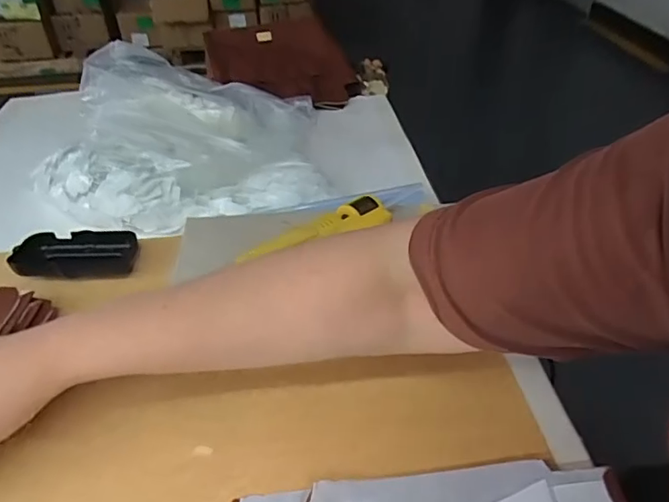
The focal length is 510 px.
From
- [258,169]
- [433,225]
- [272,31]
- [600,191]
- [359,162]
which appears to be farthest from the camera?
[272,31]

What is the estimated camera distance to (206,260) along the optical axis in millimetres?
512

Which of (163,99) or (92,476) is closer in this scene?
(92,476)

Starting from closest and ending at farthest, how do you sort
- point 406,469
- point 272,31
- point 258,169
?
1. point 406,469
2. point 258,169
3. point 272,31

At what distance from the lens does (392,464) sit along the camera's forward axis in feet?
1.122

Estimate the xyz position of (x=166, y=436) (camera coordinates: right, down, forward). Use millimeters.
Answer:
(-119, 131, 367)

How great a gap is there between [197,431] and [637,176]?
1.036 feet

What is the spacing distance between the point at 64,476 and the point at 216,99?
54.0cm

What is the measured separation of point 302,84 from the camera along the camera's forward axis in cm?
95.3

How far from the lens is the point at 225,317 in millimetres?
307

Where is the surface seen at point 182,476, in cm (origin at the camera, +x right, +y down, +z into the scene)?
(-10.0, 15.0, 34.4)

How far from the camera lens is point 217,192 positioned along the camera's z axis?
0.678 meters

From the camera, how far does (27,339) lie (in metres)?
0.308

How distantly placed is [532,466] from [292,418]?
0.164 metres

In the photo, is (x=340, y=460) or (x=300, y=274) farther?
(x=340, y=460)

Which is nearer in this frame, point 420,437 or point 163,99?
point 420,437

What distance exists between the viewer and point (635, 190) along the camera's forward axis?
0.210m

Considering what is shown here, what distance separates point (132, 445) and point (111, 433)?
2.0 cm

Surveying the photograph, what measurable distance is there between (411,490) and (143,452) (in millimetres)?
184

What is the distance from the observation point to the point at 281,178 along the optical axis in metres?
0.676

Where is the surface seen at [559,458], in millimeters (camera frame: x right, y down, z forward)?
(151, 139, 339)

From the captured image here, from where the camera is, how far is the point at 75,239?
1.695 ft

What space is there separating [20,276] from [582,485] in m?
0.492
